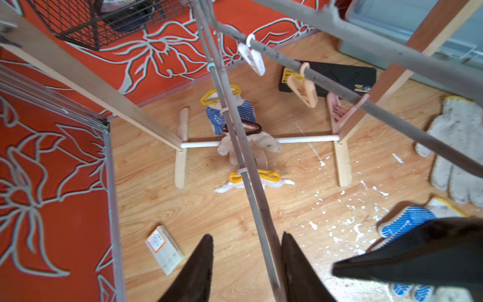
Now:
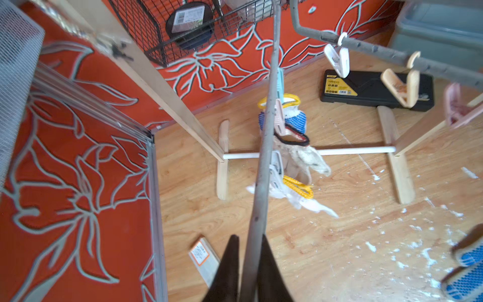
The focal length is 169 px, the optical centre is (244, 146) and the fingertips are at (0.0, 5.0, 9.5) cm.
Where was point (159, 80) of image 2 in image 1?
[78, 68]
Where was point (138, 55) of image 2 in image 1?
[35, 40]
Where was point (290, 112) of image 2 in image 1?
[235, 101]
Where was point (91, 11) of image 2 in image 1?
out of view
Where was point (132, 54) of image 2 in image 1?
[19, 37]
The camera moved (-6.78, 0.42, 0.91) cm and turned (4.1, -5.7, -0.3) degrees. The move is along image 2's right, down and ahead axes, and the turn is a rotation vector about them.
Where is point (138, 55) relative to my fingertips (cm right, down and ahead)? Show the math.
Match in image 1: (35, 40)
Lens distortion: small
Corrected for the turn = (35, 40) rotated by (-4.1, 5.7, 0.3) degrees = (80, 65)
Parallax in x = 80 - 138 = -58 px
Pixels from centre = 80 - 244 = -164 px
Depth = (focal length * move right - pixels from centre * move ahead) / parallax = (169 * (-6.78) - (-164) * 0.91) / (-58) = (-1145.82 - (-149.24)) / (-58) = -996.58 / (-58) = 17.2 cm
Right of the camera: about -10.8 cm
Down from the camera: about -8.6 cm
Offset = (right, down, depth) - fingertips = (-10.8, -8.6, 17.2) - (0.0, 5.0, 9.5) = (-10.8, -13.6, 7.7) cm
Between the fingers? no
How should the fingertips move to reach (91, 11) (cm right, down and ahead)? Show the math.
Match in image 1: out of view, so can't triangulate
Depth by eye: about 12.7 cm
Right of the camera: about -11.5 cm
Down from the camera: about -9.4 cm
Offset = (right, down, depth) - fingertips = (-11.5, -9.4, 12.7) - (0.0, 5.0, 9.5) = (-11.5, -14.4, 3.2) cm
Between the fingers? no
